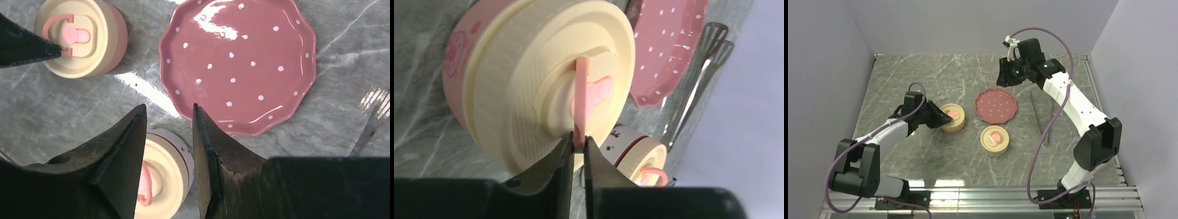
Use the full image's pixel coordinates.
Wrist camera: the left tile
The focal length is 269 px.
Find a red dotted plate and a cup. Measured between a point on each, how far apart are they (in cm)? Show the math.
Red dotted plate: pixel (239, 55), depth ≈ 34.6 cm
Cup: pixel (161, 181), depth ≈ 33.1 cm
Gap in the image plane ≈ 18.6 cm
Depth gap = 34.6 − 33.1 = 1.5 cm
Total distance = √(gap in the image plane² + depth gap²) = √(18.6² + 1.5²) = 18.7 cm
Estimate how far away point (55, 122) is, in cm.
45.3
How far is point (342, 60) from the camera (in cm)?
31.9
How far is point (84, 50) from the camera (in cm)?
35.0
